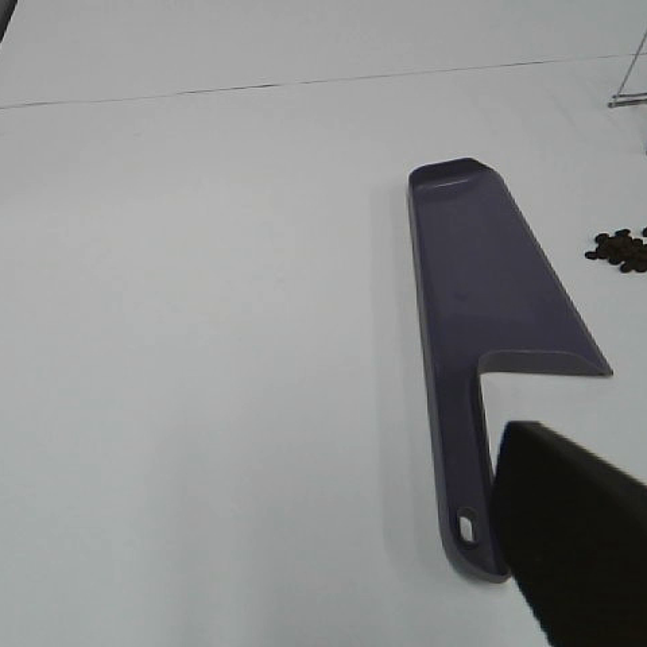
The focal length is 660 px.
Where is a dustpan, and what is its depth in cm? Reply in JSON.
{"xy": [487, 283], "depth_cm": 47.6}
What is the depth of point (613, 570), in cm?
9.0
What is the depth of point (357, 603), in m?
0.35
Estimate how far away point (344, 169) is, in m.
0.57
